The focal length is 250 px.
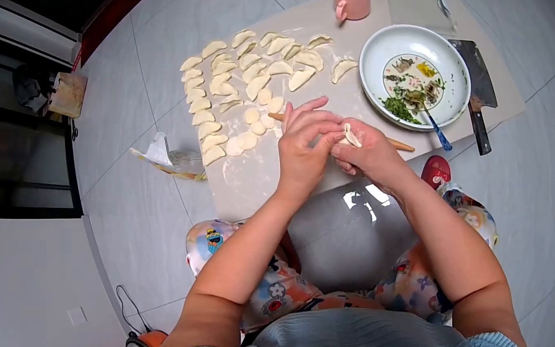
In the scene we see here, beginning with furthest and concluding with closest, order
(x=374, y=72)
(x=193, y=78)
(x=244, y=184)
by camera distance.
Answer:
1. (x=193, y=78)
2. (x=244, y=184)
3. (x=374, y=72)

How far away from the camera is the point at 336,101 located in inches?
20.70

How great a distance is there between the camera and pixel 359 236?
82.2 cm

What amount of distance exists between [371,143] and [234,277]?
10.36 inches

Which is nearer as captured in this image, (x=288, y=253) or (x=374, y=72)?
(x=374, y=72)

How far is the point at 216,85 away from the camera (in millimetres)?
597

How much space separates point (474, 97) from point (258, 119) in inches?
20.03

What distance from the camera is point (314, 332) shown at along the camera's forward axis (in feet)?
0.914

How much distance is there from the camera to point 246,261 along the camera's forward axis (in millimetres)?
333

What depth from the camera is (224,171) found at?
57.7 centimetres

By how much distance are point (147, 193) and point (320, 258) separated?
828 millimetres

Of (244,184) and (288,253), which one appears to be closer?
(244,184)

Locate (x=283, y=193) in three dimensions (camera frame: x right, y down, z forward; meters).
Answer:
(0.008, 0.027, 0.336)

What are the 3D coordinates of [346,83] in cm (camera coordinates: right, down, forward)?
(15.1, -19.8, 51.2)

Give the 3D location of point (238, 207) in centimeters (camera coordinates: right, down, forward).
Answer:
(-9.1, 7.7, 57.0)

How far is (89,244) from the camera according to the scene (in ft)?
3.817

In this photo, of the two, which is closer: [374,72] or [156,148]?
[374,72]

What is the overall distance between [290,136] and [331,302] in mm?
329

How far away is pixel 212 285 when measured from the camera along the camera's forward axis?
334 millimetres

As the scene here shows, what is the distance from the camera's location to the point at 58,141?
1336 mm

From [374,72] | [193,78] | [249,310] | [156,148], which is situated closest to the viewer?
[249,310]

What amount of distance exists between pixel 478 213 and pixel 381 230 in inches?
19.90

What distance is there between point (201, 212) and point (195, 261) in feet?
2.048
